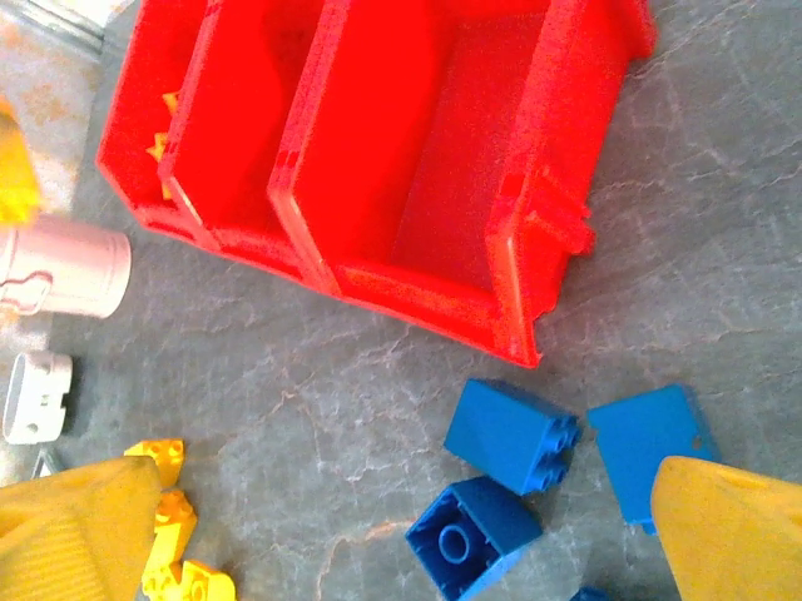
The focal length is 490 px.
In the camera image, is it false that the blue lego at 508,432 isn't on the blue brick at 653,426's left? Yes.
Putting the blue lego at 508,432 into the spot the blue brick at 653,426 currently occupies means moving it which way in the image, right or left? Right.
